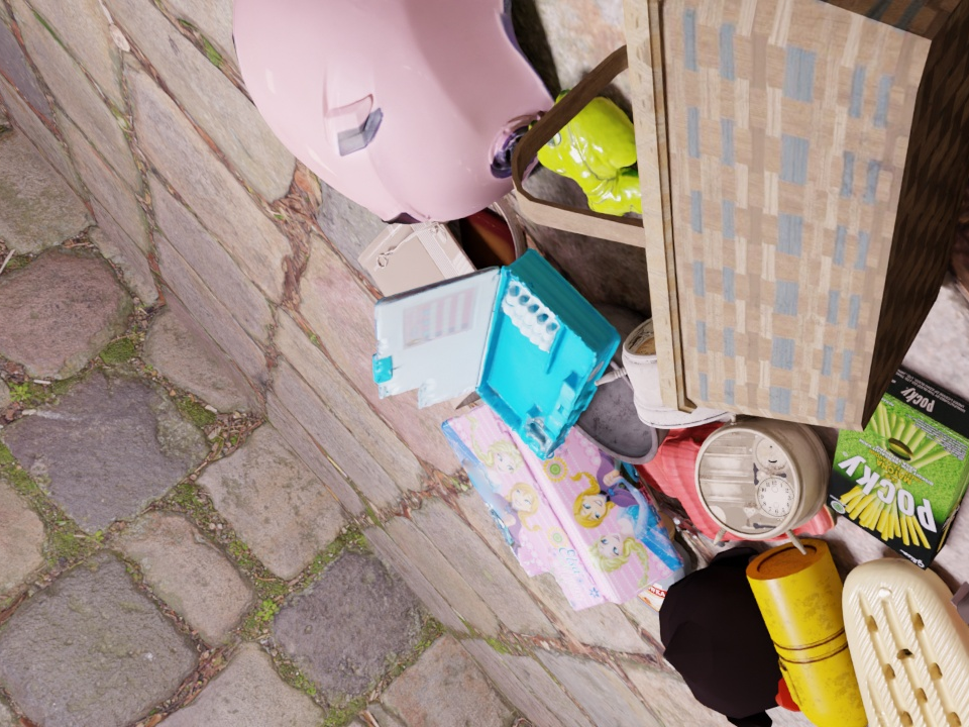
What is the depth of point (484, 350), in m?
0.667
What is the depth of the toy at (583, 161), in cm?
60.2
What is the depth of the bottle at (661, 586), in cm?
98.2
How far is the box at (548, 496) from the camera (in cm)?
86.7
